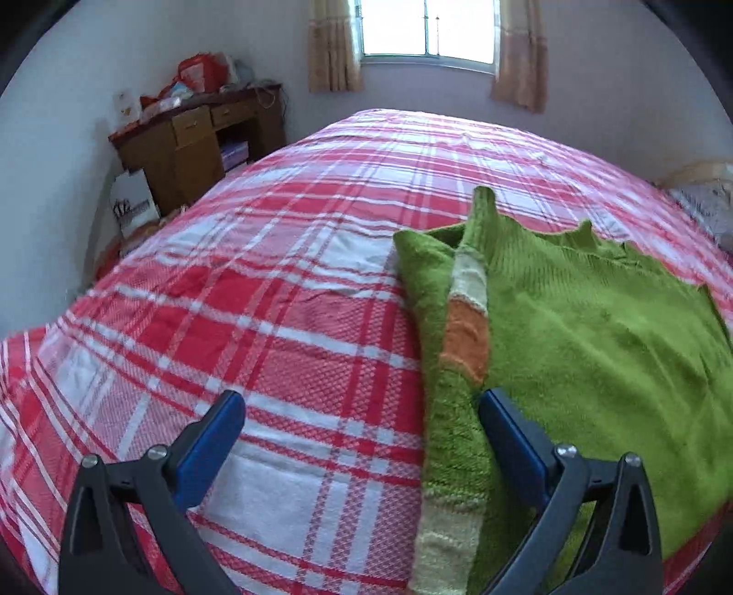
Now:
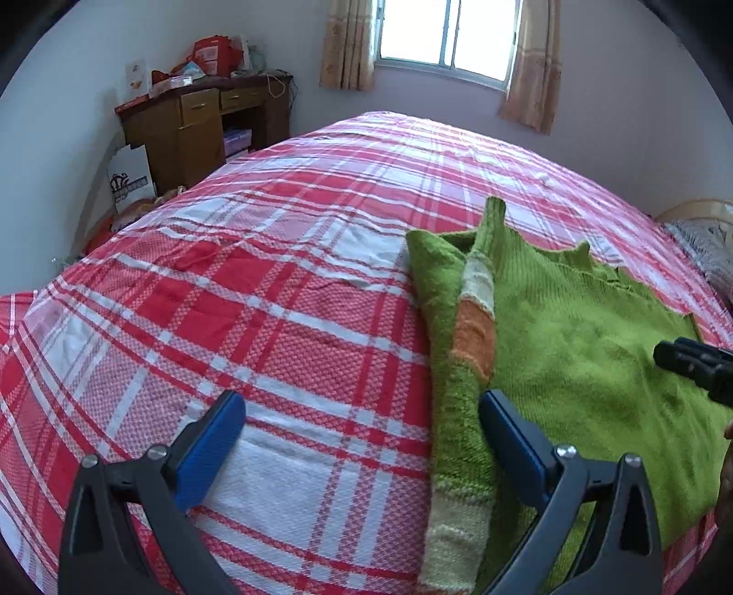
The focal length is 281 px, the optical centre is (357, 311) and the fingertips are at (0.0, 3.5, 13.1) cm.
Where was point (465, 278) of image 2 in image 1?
[453, 276]
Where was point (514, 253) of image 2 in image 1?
[510, 242]
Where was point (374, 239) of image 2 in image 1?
[362, 244]
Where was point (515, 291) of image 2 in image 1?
[511, 283]
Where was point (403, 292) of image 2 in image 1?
[392, 296]
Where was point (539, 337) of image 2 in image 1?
[540, 328]
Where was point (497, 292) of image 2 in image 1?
[491, 286]
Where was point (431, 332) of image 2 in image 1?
[422, 335]
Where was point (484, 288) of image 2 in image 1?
[475, 284]
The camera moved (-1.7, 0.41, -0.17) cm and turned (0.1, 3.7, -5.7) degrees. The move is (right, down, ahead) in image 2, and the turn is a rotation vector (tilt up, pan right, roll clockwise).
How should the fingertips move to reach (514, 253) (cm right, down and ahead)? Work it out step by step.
Same point in image 1: (510, 242)
Lens distortion: too large to triangulate
Depth ≈ 18.9 cm
Right of the camera ≈ 12.1 cm
Down from the camera ≈ -4.5 cm
From the fingertips = (right, down, depth) − fingertips = (12.1, -4.5, 18.9) − (0.0, 3.5, 13.1) = (12.1, -8.0, 5.8) cm
If I closed now, would that point be between the fingertips? no
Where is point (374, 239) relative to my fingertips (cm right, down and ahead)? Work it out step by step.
Same point in image 1: (362, 244)
Lens distortion: small
Corrected for the turn = (362, 244) rotated by (-0.1, -3.7, 5.7) degrees = (350, 244)
Parallax in x = 350 − 374 = -24 px
Pixels from centre = 350 − 357 = -7 px
Depth = (focal length × move right − pixels from centre × move ahead) / parallax = (281 × (-1.7) − (-7) × (-0.17)) / (-24) = (-477.7 − 1.19) / (-24) = -478.89 / (-24) = 20.0 cm
Right of the camera ≈ 1.2 cm
Down from the camera ≈ -5.3 cm
From the fingertips = (right, down, depth) − fingertips = (1.2, -5.3, 20.0) − (0.0, 3.5, 13.1) = (1.2, -8.8, 6.9) cm
If I closed now, would that point be between the fingertips? no
